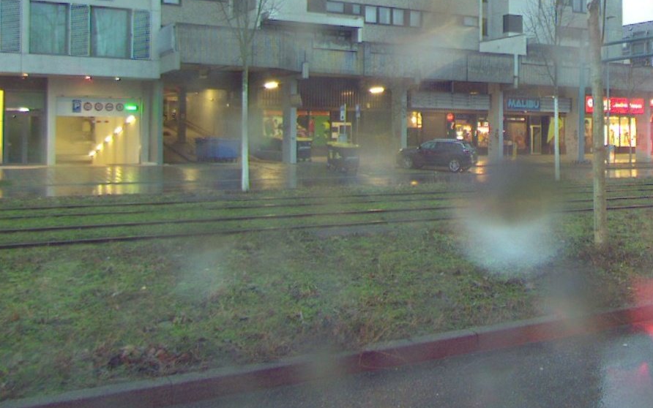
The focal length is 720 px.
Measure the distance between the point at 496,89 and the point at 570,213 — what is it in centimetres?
3709

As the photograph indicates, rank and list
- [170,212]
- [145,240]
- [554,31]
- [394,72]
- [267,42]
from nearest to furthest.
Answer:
[145,240]
[170,212]
[554,31]
[267,42]
[394,72]

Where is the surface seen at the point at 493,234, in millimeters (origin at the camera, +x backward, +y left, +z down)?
(-8851, -2078, 364)

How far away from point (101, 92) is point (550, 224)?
106 feet

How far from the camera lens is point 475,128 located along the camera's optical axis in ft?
173

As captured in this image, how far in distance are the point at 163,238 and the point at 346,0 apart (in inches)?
1876

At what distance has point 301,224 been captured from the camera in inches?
364

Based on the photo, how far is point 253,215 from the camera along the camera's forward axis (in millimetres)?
10658

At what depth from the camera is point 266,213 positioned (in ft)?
35.5

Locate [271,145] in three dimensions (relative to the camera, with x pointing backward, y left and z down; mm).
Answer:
(-42761, 3139, -3299)

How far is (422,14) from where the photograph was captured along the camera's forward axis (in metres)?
57.0

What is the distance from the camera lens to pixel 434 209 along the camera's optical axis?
11626 millimetres

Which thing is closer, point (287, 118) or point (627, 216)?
point (627, 216)

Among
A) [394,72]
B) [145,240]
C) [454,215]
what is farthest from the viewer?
[394,72]

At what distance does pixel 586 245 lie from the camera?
24.2 feet

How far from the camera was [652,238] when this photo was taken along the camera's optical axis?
8409mm

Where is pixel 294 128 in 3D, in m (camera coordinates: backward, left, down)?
(-46.50, 1.98, -4.67)

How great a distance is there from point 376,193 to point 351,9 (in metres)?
41.6

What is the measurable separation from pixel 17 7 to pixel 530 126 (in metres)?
38.9

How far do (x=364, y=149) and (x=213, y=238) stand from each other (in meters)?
40.8

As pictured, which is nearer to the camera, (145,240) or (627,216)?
(145,240)

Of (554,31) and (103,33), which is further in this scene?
(103,33)

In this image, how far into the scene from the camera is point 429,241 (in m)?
8.48
